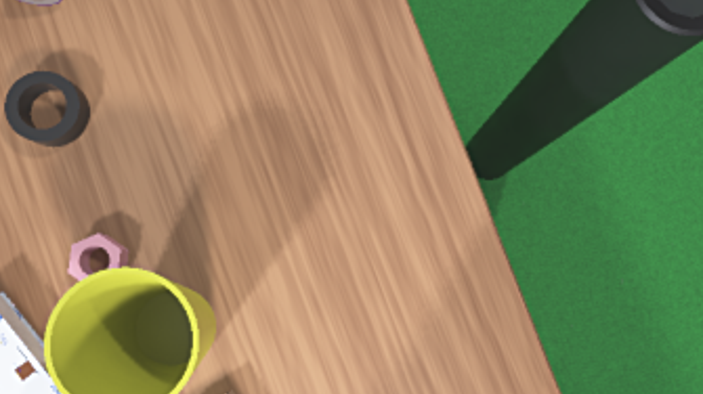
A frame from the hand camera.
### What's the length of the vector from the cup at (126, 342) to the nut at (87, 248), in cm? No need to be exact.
7 centimeters

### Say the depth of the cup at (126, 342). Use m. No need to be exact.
0.46 meters

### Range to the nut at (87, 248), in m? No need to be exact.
0.47 meters

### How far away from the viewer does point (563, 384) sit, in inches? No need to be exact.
46 inches

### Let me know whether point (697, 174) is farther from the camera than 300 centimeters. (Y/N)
N

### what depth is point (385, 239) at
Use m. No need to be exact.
0.48 meters

